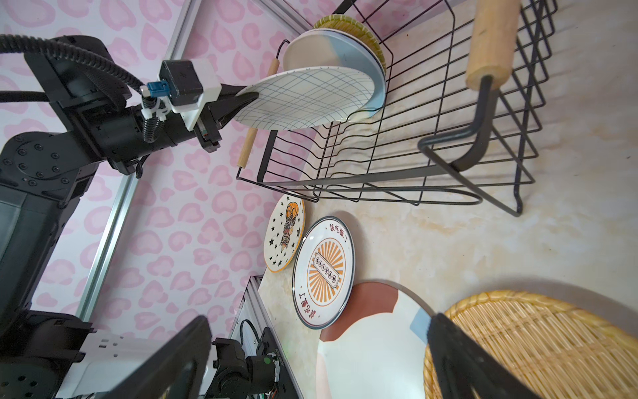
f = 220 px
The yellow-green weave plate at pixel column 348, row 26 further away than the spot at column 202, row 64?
Yes
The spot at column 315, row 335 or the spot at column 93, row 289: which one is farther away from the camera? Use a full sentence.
Comparing how far the spot at column 315, row 335 and the spot at column 93, row 289 are from the camera, the farther is the spot at column 93, row 289.
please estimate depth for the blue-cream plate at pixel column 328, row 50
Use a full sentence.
The blue-cream plate at pixel column 328, row 50 is at a depth of 14.9 inches.
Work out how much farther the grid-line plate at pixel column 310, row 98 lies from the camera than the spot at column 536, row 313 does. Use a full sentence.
Along the optical axis, the grid-line plate at pixel column 310, row 98 lies beyond the spot at column 536, row 313 by 7.2 inches.
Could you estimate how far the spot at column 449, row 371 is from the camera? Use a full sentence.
The estimated depth of the spot at column 449, row 371 from the camera is 3.0 inches.
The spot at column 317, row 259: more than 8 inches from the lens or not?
Yes
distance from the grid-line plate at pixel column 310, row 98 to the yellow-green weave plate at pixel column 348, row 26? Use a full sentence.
Going straight from the grid-line plate at pixel column 310, row 98 to the yellow-green weave plate at pixel column 348, row 26 covers 5.2 inches.
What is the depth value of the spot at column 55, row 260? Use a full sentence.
The spot at column 55, row 260 lies at roughly 20.7 inches from the camera.
